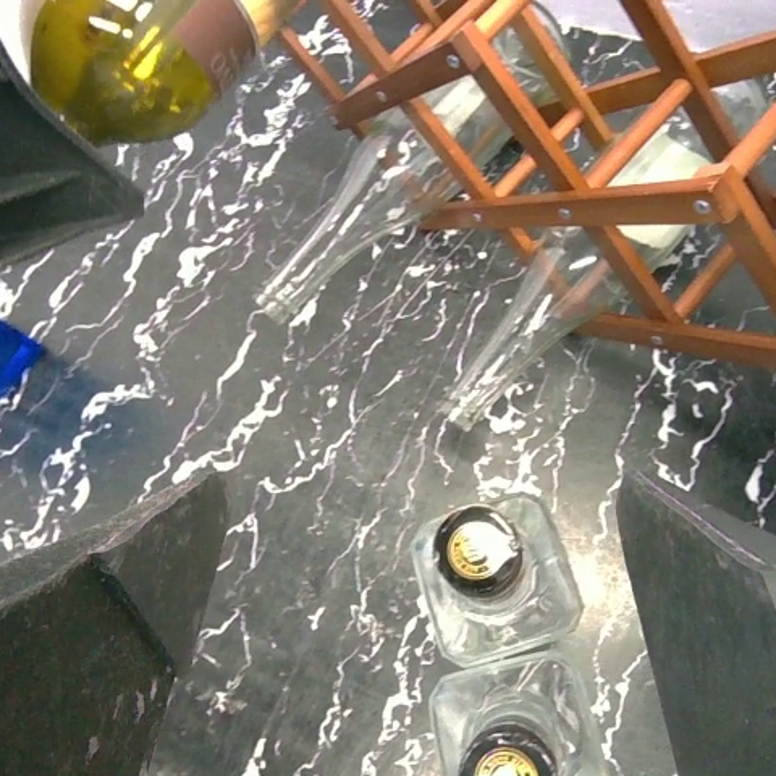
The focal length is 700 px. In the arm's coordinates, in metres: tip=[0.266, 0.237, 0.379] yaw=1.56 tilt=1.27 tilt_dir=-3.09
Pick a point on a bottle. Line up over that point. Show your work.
Bottle: at (134, 60)
Spot straight below the gripper: (466, 553)
Error right in the picture ~ -0.109 m
Error up in the picture ~ 0.169 m
Picture right, in the arm's axes = (cos(yaw), sin(yaw)) = (cos(1.56), sin(1.56)) = (0.011, 1.000)
Picture up, in the arm's axes = (-sin(yaw), cos(yaw)) = (-1.000, 0.011)
Move = error right * picture right + error up * picture up = -0.109 * (0.011, 1.000) + 0.169 * (-1.000, 0.011) = (-0.170, -0.107) m
New position = tip + move = (0.266, 0.237) + (-0.170, -0.107) = (0.096, 0.130) m
Length of the move = sqrt((-0.170)**2 + (-0.107)**2) = 0.201 m
Lined up before the move (within 0.02 m)? 0.201 >= 0.02, so no
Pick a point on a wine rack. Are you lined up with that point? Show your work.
Wine rack: at (726, 198)
Spot straight below the gripper: (466, 553)
Error right in the picture ~ 0.114 m
Error up in the picture ~ 0.155 m
Picture right, in the arm's axes = (cos(yaw), sin(yaw)) = (cos(1.56), sin(1.56)) = (0.011, 1.000)
Picture up, in the arm's axes = (-sin(yaw), cos(yaw)) = (-1.000, 0.011)
Move = error right * picture right + error up * picture up = 0.114 * (0.011, 1.000) + 0.155 * (-1.000, 0.011) = (-0.154, 0.116) m
New position = tip + move = (0.266, 0.237) + (-0.154, 0.116) = (0.112, 0.353) m
Length of the move = sqrt((-0.154)**2 + 0.116**2) = 0.193 m
Lined up (within 0.02 m)? 0.193 >= 0.02, so no
